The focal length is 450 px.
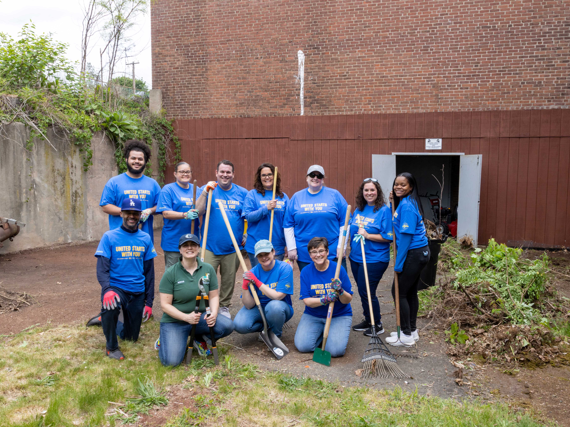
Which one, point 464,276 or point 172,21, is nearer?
point 464,276

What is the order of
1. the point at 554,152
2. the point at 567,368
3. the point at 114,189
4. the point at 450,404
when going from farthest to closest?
the point at 554,152, the point at 114,189, the point at 567,368, the point at 450,404

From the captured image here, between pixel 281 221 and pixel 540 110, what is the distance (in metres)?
7.64

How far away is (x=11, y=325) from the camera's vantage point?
5242 millimetres

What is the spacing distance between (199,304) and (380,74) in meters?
8.56

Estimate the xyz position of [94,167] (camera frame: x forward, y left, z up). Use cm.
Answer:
(1033, 429, 105)

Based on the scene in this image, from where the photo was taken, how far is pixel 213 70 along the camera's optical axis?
40.3ft

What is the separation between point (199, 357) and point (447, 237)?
7.09 meters

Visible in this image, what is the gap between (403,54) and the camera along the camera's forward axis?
35.6 feet

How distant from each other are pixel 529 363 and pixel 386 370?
4.62ft

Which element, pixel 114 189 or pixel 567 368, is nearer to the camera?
pixel 567 368

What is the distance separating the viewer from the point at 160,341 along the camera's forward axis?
424 cm

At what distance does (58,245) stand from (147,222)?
5.51 m

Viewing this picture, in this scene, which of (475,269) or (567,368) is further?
(475,269)

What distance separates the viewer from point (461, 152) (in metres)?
10.5

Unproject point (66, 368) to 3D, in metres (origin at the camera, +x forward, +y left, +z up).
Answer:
(4.07, 1.93, -1.38)

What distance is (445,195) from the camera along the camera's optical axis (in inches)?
530

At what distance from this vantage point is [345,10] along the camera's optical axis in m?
11.2

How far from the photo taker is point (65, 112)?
31.8 ft

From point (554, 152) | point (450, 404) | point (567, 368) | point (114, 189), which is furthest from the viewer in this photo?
point (554, 152)

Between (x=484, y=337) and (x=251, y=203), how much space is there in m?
2.92

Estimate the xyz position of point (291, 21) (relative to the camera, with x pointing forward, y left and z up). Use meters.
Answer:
(11.65, -0.18, 4.93)

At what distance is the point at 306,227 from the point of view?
507 centimetres
